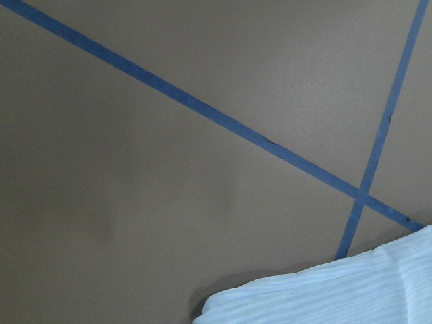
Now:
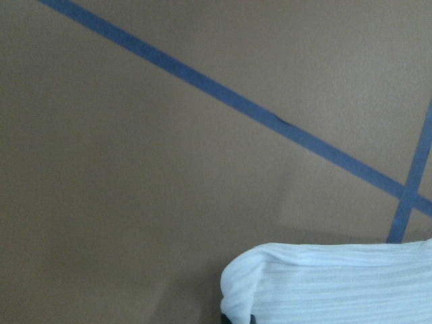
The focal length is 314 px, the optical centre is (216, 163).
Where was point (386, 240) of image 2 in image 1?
[340, 256]
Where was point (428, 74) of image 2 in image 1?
[375, 128]
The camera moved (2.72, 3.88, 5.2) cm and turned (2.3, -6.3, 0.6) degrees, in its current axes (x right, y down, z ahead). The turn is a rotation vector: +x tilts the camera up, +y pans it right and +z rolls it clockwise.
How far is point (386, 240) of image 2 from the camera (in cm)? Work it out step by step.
In image 1: (340, 256)
Lens distortion: small
With the camera's turn undone = (340, 256) rotated by (-2.3, 6.3, -0.6) degrees = (385, 274)
Disparity in y = 274 − 240 = 34 px
Pixels from centre = 274 − 163 = 111 px
Depth = (focal length × move down − pixels from centre × move ahead) ÷ disparity = (314 × 3.88 − 111 × 5.2) ÷ 34 = (1218.32 − 577.2) ÷ 34 = 641.12 ÷ 34 = 18.9 cm
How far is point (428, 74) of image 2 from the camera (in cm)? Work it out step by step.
In image 1: (375, 128)
Lens distortion: small
With the camera's turn undone = (375, 128) rotated by (-2.3, 6.3, -0.6) degrees = (420, 137)
Disparity in y = 137 − 74 = 63 px
Pixels from centre = 137 − 163 = -26 px
Depth = (focal length × move down − pixels from centre × move ahead) ÷ disparity = (314 × 3.88 − (-26) × 5.2) ÷ 63 = (1218.32 − (-135.2)) ÷ 63 = 1353.52 ÷ 63 = 21.5 cm
